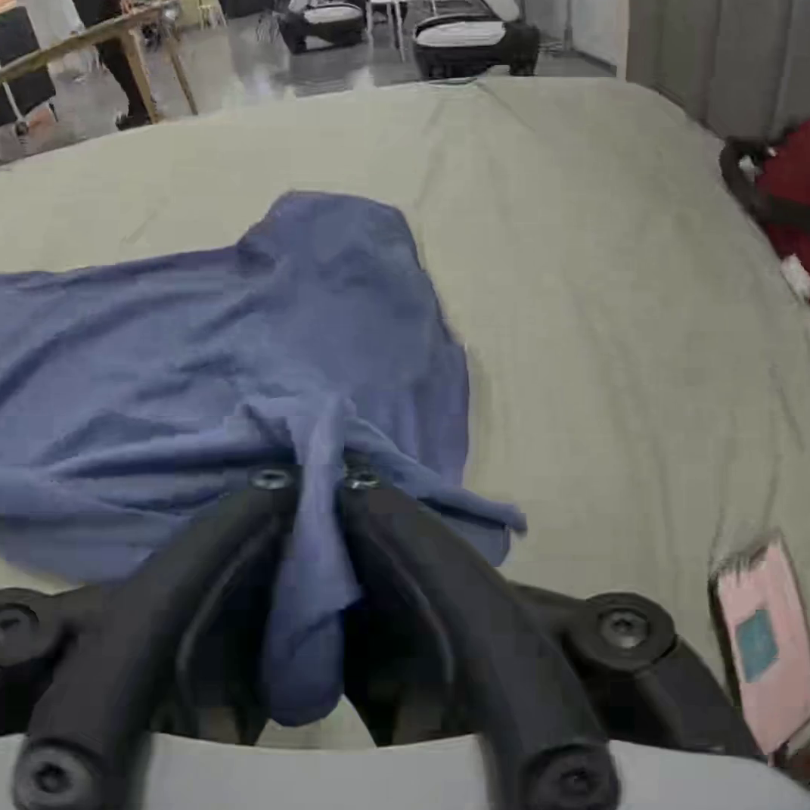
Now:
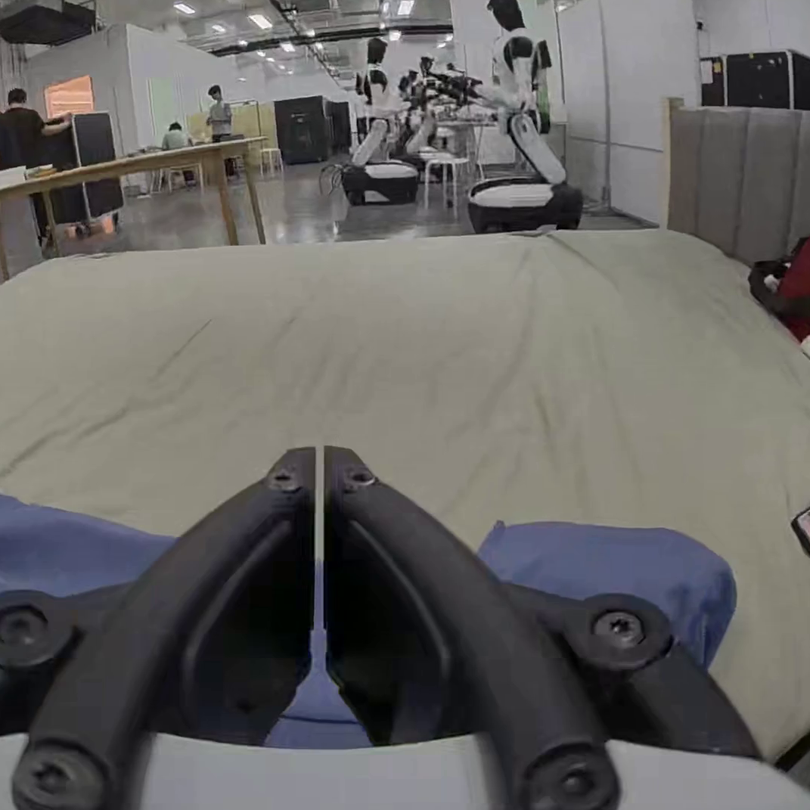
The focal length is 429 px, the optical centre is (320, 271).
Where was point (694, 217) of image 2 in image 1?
[656, 67]
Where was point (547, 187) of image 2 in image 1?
[499, 25]
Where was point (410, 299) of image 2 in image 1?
[282, 180]
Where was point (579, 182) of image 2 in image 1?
[538, 20]
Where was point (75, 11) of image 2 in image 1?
out of view
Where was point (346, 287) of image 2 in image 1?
[218, 170]
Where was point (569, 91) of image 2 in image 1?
out of view
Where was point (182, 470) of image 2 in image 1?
[6, 437]
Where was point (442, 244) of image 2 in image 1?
[347, 100]
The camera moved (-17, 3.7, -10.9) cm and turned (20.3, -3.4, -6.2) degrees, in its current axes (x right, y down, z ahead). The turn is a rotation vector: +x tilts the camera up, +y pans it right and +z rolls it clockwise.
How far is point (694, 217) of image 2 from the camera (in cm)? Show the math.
In image 1: (656, 67)
Lens distortion: too large to triangulate
Depth by eye ≈ 81.5 cm
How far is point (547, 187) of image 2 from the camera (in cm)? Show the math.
In image 1: (499, 25)
Lens distortion: too large to triangulate
Depth by eye ≈ 228.1 cm
